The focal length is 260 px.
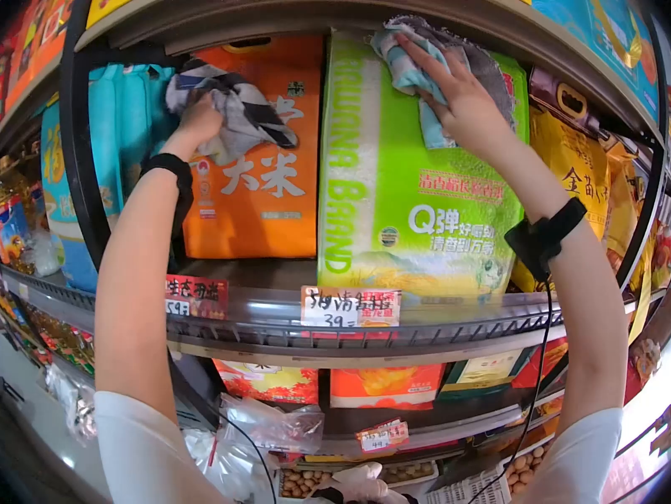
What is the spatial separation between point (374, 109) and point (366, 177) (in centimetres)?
8.0

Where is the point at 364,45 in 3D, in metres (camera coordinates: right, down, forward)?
(0.034, -0.241, 0.230)

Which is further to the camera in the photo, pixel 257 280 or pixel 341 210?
pixel 257 280

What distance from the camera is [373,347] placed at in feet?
0.998

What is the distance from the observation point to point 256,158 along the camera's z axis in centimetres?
37.1

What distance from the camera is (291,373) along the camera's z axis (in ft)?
1.734

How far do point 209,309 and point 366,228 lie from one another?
0.226 m

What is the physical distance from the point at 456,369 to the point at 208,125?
68.5 cm

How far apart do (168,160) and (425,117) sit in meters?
0.277

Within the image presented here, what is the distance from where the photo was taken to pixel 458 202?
11.11 inches

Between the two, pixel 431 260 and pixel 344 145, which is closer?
pixel 344 145

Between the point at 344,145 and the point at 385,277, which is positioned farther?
the point at 385,277

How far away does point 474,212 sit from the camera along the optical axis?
0.285 m

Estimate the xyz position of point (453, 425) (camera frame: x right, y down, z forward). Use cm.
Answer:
(36.7, 54.2, 61.0)

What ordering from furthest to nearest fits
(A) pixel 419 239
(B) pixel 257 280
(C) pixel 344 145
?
1. (B) pixel 257 280
2. (A) pixel 419 239
3. (C) pixel 344 145

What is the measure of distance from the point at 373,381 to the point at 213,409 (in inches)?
15.89

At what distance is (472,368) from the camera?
525 mm

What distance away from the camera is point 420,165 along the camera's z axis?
271 mm

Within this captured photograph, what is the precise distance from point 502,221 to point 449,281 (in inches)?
4.29

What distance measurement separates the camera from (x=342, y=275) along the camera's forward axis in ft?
1.036

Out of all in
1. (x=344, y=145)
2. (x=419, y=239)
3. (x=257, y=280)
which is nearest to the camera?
(x=344, y=145)

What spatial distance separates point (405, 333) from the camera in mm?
303

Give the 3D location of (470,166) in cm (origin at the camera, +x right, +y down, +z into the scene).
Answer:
(16.3, -10.3, 26.8)
